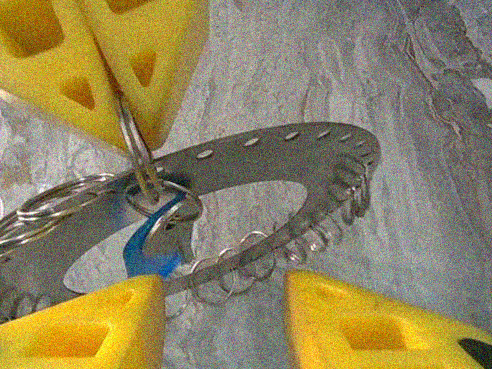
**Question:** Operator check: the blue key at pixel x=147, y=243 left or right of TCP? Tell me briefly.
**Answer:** Left, no doubt.

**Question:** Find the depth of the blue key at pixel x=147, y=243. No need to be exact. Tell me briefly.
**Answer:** 12 cm or so.

